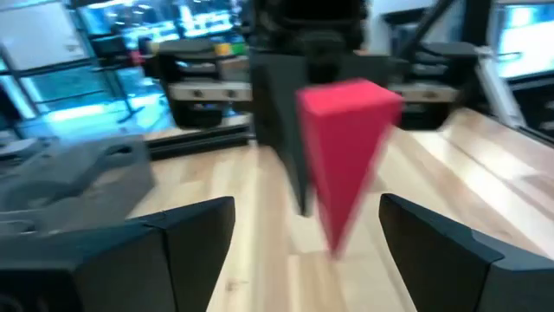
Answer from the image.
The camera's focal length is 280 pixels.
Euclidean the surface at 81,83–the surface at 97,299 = 515.6 cm.
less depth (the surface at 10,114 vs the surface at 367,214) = The surface at 367,214.
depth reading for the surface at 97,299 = 4.0 cm.
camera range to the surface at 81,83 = 413.2 cm.
